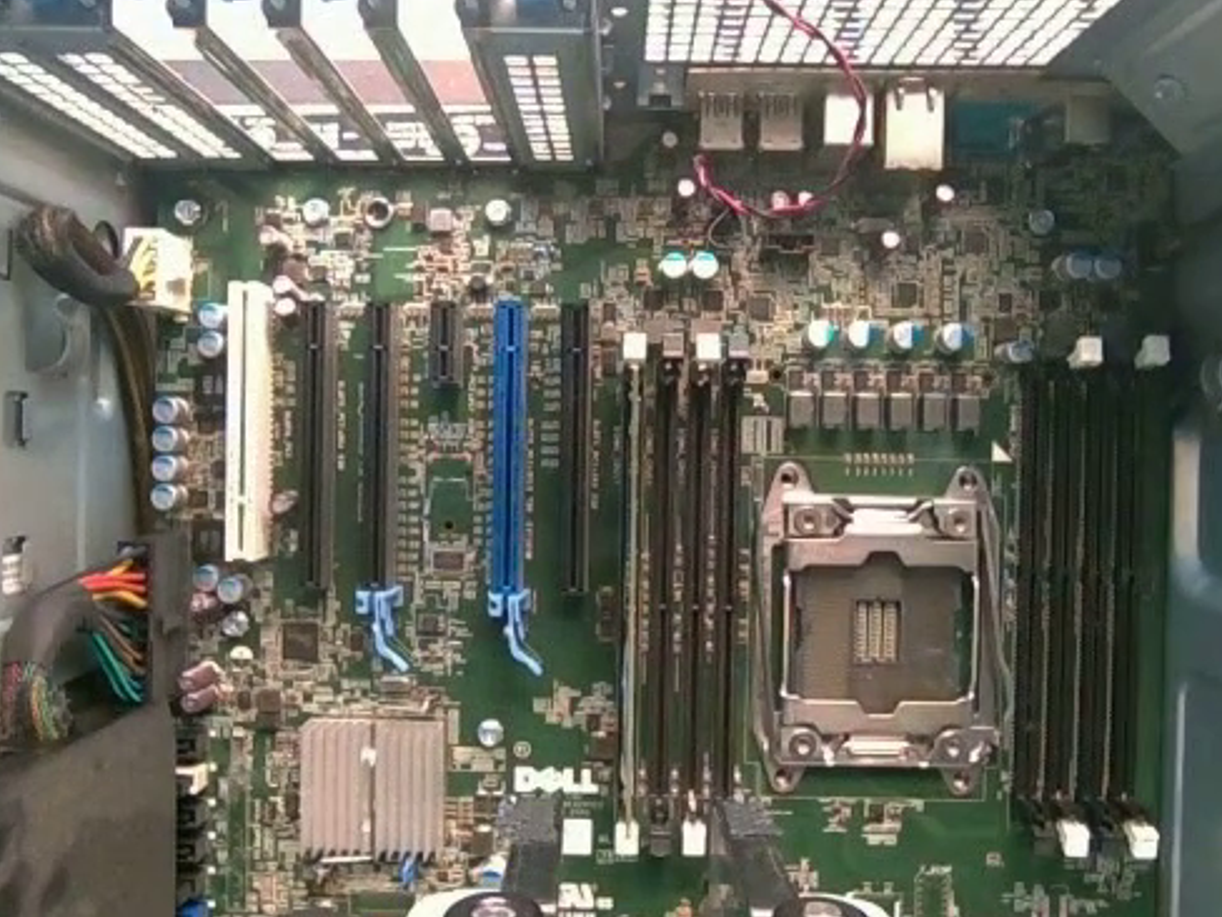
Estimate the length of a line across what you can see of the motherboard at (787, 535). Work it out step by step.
Real size ≈ 30.6 cm
Opposite edges: (193, 529), (1159, 539)
Size in pixels = √((1159 − 193)² + (539 − 529)²) = 966 px
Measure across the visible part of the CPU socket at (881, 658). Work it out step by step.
Real size ≈ 8.5 cm
Opposite edges: (879, 768), (885, 498)
Size in pixels = √((885 − 879)² + (768 − 498)²) = 270 px
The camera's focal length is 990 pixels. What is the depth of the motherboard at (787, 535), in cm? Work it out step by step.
Distance from the camera = focal length × real size / size in pixels = 990 × 30.6 / 966 = 31.4 cm
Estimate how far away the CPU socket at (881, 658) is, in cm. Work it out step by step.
Distance from the camera = focal length × real size / size in pixels = 990 × 8.5 / 270 = 31.2 cm
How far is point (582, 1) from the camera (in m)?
0.20
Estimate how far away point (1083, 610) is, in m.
0.31
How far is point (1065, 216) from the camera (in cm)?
31.0
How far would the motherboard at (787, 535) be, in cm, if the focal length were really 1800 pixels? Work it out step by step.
Distance from the camera = focal length × real size / size in pixels = 1800 × 30.6 / 966 = 57.0 cm
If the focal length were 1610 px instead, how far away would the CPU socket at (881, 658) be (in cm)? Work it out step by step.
Distance from the camera = focal length × real size / size in pixels = 1610 × 8.5 / 270 = 50.7 cm
